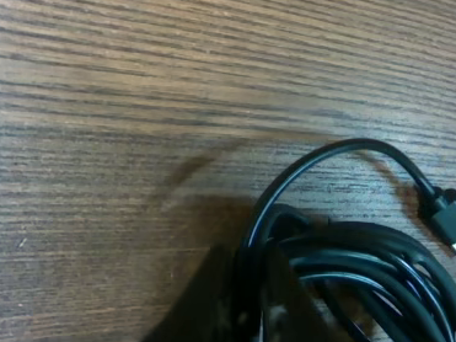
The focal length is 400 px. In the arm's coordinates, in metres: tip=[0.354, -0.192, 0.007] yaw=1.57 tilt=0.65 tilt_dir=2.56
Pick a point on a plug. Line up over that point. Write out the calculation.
Plug: at (448, 214)
Spot straight below the gripper: (244, 265)
Error right in the picture ≈ 0.080 m
Error up in the picture ≈ 0.006 m
Picture right, in the arm's axes = (cos(yaw), sin(yaw)) = (cos(1.57), sin(1.57)) = (0.001, 1.000)
Picture up, in the arm's axes = (-sin(yaw), cos(yaw)) = (-1.000, 0.001)
Move = error right * picture right + error up * picture up = 0.080 * (0.001, 1.000) + 0.006 * (-1.000, 0.001) = (-0.006, 0.080) m
New position = tip + move = (0.354, -0.192) + (-0.006, 0.080) = (0.348, -0.112) m
Distance to move = sqrt((-0.006)^2 + 0.080^2) = 0.080 m
Lined up before moving (within 0.02 m)? 0.080 >= 0.02, so no
